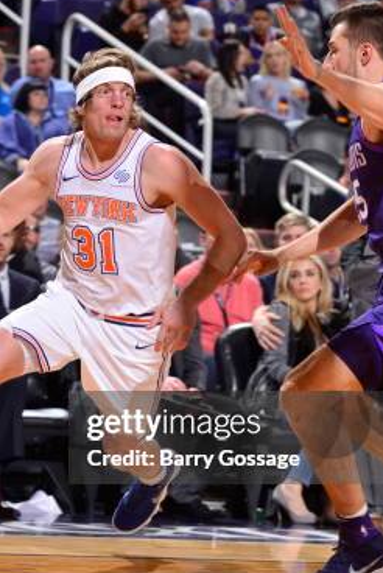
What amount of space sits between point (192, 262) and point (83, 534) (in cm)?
257

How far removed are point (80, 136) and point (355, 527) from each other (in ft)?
5.89

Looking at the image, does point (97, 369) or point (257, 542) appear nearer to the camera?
point (97, 369)

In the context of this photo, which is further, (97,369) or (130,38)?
(130,38)

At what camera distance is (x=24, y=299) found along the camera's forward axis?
8.55 m

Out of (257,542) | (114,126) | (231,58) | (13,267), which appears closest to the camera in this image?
(114,126)

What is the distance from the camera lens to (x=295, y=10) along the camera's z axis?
15.3 meters

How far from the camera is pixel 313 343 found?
846cm

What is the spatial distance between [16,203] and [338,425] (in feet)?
5.00

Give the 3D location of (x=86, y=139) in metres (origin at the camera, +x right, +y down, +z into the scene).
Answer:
(-0.39, -0.55, 5.99)

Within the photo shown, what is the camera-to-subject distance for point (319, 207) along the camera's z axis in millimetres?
12166

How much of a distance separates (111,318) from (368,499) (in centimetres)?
268

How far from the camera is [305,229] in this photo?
353 inches

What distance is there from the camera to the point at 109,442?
21.4 feet

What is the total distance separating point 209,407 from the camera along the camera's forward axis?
826 centimetres

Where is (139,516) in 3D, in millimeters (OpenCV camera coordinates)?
(-210, 924, 6450)

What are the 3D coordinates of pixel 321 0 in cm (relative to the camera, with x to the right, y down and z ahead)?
(129, -283, 1590)

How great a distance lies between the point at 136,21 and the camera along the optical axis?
13255mm

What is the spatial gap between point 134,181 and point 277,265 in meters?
0.61

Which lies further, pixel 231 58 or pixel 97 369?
pixel 231 58

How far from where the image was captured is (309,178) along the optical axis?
12.1 meters

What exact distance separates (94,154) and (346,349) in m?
1.36

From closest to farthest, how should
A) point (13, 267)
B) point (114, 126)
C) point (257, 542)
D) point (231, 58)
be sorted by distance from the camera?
point (114, 126) < point (257, 542) < point (13, 267) < point (231, 58)
